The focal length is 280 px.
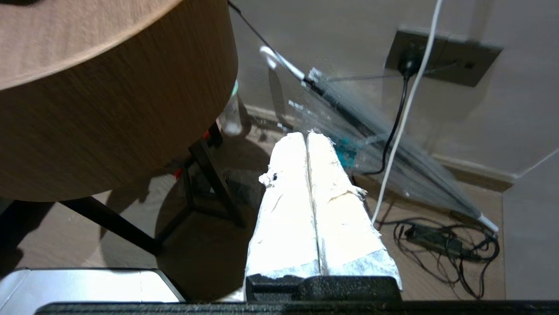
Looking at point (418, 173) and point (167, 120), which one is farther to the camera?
point (418, 173)

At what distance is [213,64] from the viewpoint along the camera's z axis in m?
0.313

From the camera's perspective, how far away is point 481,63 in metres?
0.487

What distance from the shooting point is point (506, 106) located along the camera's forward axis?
1.799ft

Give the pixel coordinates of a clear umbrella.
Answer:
[364,129]

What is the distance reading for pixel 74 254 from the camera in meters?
0.735

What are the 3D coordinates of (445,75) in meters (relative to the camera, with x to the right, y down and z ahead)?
(0.322, -0.161, 0.535)

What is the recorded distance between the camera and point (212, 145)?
89.7cm

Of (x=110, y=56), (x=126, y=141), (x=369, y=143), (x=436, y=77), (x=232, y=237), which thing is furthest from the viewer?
(x=232, y=237)

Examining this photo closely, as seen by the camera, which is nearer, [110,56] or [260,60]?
[110,56]

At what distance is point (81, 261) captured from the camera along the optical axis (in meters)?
0.728

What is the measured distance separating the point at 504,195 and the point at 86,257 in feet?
3.694

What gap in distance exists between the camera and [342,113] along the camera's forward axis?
0.621 metres

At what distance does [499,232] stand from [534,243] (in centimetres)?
11.2

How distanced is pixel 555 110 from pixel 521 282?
0.382 metres

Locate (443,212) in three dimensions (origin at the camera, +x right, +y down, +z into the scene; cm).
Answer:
(43.6, 14.1, 73.7)

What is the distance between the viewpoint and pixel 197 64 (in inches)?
11.41

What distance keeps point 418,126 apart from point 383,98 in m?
0.125
